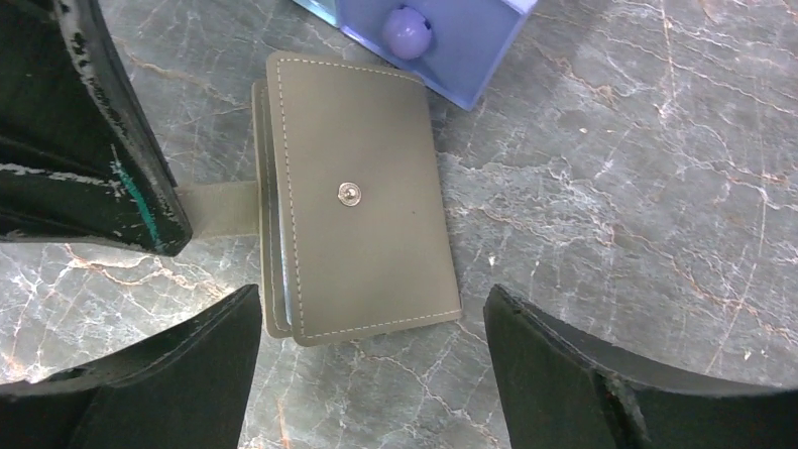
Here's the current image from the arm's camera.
Could you work out how far sideways the hand has to go to line up with the purple ball (centimetres)? Number only. Use signs: + is right. -> 1.2
Along the tool's pointing axis, how far past the tip is the grey-taupe card holder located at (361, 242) (centimetres)? Number only. -> 2.2
Would the purple ball remain out ahead of the end effector after it moves 17 centimetres forward? Reply YES or NO. -> NO
What lateral offset separates the grey-taupe card holder from the gripper's fingertips (centimetres)? Number only. Count right as positive. -> -0.5
